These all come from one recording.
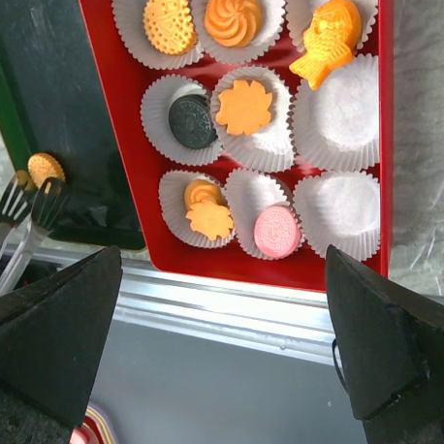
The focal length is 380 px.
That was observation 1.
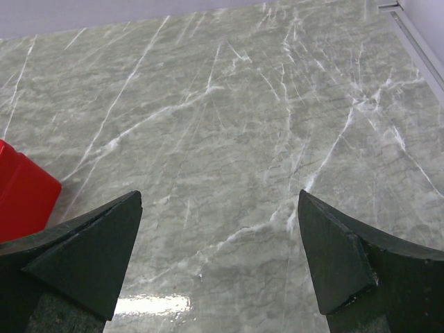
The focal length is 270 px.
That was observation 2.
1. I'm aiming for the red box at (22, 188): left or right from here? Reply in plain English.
Pretty sure it's left.
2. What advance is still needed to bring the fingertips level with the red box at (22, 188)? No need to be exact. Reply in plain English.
2 in more.
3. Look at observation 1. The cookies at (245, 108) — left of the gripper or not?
no
